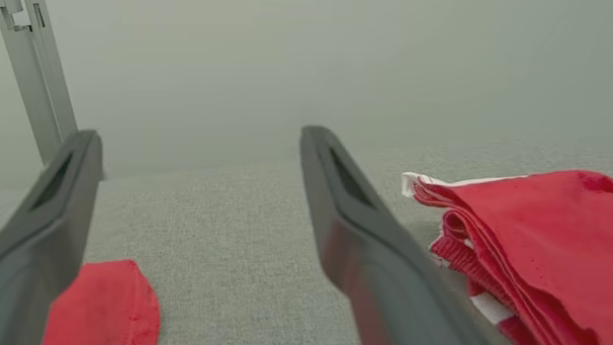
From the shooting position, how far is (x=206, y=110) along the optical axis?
2.451 feet

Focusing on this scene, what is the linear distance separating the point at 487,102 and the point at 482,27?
11.6cm

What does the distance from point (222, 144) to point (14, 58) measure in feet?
1.126

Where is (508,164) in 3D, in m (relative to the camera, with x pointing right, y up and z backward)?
(0.167, 0.009, -0.482)

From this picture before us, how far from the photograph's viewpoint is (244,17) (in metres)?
0.687

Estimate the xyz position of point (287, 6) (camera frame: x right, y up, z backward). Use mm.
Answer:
(-23, 230, -690)

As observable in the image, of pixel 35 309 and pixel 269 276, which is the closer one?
pixel 35 309

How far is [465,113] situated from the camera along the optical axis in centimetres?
81.7

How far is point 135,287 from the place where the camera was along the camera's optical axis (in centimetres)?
30.6

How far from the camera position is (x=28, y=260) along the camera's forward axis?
7.2 centimetres

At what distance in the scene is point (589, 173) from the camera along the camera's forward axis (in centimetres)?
38.1

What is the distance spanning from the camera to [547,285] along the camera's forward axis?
10.38 inches

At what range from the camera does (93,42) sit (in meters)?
0.665

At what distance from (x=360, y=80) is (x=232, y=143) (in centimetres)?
21.3

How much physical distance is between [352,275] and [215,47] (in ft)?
2.149

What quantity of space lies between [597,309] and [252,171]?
0.955ft

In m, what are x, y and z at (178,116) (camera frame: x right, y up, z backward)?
(-0.192, 0.082, -0.745)

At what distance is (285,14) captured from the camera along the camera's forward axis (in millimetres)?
696

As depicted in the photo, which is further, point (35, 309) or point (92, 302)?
point (92, 302)

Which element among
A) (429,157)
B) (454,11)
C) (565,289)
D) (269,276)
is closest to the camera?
(565,289)

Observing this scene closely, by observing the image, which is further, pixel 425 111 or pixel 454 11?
pixel 425 111

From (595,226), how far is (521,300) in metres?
0.103

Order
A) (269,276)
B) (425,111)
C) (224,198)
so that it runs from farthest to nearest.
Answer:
1. (425,111)
2. (224,198)
3. (269,276)
